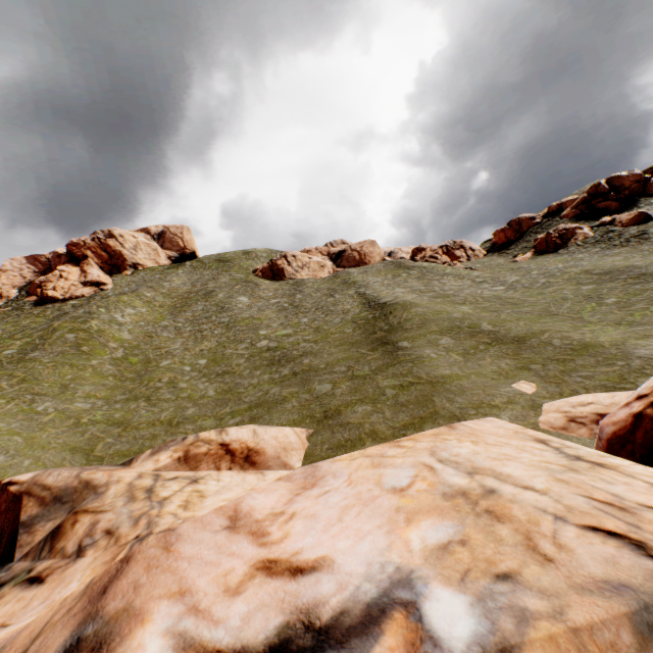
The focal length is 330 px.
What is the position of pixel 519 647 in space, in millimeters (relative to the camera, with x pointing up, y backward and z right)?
(-1785, -1816, 1076)

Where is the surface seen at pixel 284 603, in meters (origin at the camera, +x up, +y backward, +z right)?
(-2.01, -2.37, -0.31)

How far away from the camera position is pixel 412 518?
3.13m

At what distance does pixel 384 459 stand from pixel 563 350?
1708cm

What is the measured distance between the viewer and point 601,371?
14.6 m

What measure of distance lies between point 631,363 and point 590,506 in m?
16.0

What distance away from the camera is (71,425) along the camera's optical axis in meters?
19.9

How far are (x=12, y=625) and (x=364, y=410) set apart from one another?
41.5 feet

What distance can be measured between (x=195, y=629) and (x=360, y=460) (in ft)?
9.64

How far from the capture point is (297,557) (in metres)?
2.85

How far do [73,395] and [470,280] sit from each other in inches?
1591

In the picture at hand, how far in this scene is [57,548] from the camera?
856cm

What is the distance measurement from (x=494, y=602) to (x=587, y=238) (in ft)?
172

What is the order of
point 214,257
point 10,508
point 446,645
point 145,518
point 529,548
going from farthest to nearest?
1. point 214,257
2. point 10,508
3. point 145,518
4. point 529,548
5. point 446,645

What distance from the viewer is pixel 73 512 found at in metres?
9.21

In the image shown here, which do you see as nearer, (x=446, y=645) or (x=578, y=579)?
(x=446, y=645)

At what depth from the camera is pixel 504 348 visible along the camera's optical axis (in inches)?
749

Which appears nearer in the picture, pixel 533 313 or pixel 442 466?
pixel 442 466

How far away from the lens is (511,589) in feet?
7.08

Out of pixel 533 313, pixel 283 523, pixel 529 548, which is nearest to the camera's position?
pixel 529 548

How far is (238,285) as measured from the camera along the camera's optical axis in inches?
2215

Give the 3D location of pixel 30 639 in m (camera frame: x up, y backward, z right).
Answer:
(-2.62, -2.74, -2.49)
